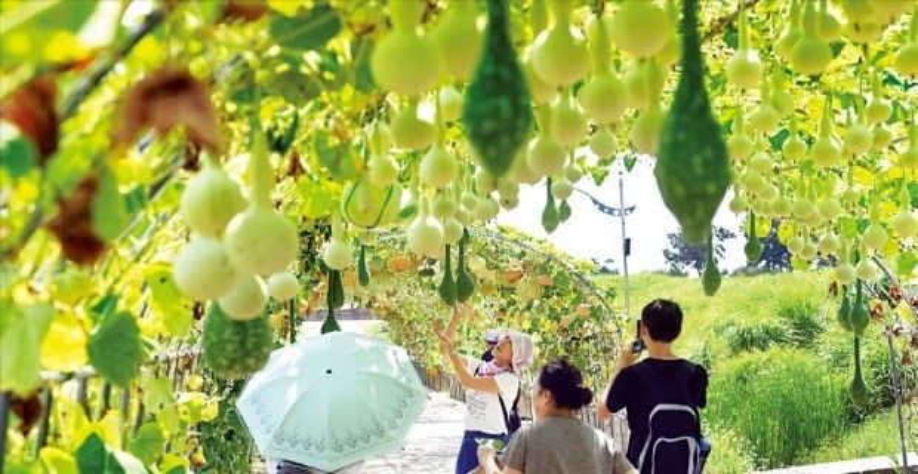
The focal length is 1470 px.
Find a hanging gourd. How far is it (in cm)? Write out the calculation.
Pixel: (261, 221)
Edges: (256, 120), (264, 274)
Apparent span = √((264 − 256)² + (274 − 120)²) = 154 px
Real span ≈ 24.1 cm
Depth = focal length × real span / apparent span = 1470 × 24.1 / 154 = 230.0 cm
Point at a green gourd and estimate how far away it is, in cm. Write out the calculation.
Pixel: (236, 344)
Edges: (205, 329), (267, 359)
Apparent span = √((267 − 205)² + (359 − 329)²) = 69 px
Real span ≈ 12.0 cm
Depth = focal length × real span / apparent span = 1470 × 12.0 / 69 = 255.7 cm
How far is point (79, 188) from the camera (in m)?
2.313
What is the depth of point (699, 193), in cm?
229.9
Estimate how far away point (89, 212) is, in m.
2.307
